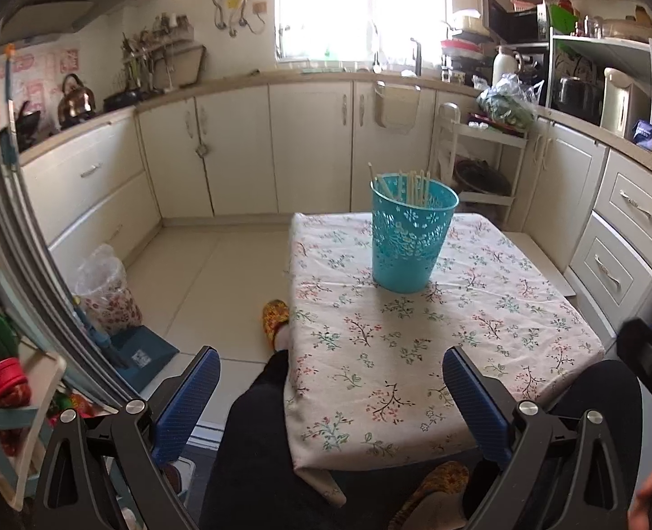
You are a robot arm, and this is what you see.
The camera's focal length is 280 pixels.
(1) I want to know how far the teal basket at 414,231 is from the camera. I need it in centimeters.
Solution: ~35.8 cm
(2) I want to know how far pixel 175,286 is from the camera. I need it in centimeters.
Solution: ~109.0 cm
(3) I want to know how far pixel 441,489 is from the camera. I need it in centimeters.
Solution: ~40.5 cm
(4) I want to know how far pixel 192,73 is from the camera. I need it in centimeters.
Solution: ~124.7 cm
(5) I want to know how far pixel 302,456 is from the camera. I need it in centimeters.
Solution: ~23.8 cm
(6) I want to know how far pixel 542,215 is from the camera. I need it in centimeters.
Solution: ~83.6 cm
